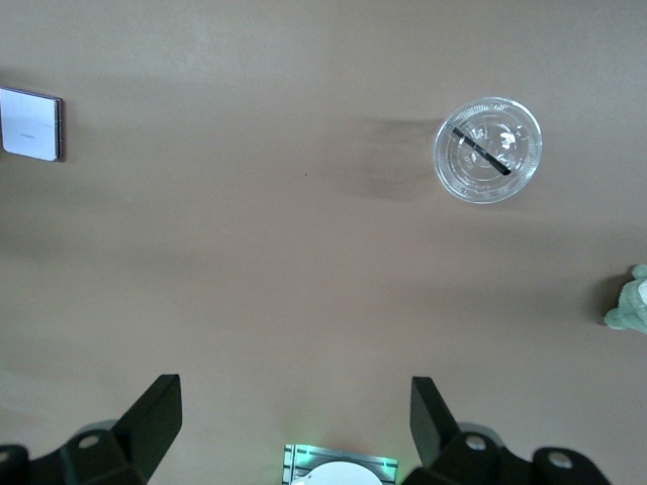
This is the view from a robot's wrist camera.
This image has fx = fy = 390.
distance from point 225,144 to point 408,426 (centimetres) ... 52.5
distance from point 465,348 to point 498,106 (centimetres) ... 36.8
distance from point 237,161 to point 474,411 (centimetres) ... 52.8
